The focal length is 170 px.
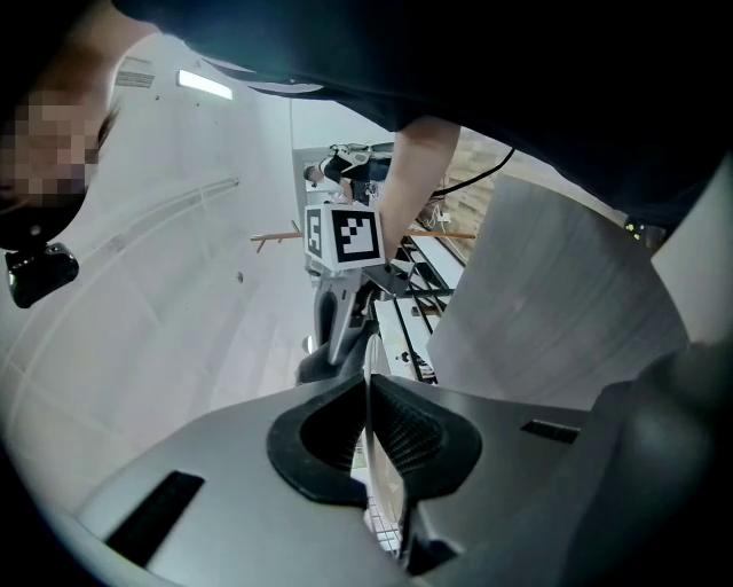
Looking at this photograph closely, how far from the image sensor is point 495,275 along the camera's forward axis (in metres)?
0.419

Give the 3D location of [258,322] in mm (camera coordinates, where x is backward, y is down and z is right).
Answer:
(-4121, 878, -2873)

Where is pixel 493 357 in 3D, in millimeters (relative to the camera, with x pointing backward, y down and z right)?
(-420, 197, 367)

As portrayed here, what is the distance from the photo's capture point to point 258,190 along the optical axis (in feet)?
9.883

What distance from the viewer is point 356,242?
17.0cm

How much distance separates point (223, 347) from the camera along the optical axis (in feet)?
8.927

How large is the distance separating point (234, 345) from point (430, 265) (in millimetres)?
3981

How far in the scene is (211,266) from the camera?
250.7 centimetres

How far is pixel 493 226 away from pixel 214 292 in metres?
3.864

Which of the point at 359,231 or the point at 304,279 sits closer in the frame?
the point at 359,231

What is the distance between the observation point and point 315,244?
18.1 centimetres

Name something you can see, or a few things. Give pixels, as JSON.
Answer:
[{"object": "plate", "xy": [383, 495]}]

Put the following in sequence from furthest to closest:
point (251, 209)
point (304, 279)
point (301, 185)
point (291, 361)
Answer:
point (291, 361)
point (304, 279)
point (301, 185)
point (251, 209)

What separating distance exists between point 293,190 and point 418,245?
2.914 m

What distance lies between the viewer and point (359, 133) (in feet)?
8.752

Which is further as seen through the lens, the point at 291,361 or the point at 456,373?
the point at 291,361

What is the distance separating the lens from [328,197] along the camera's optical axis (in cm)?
508.1

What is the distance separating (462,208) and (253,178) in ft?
12.539
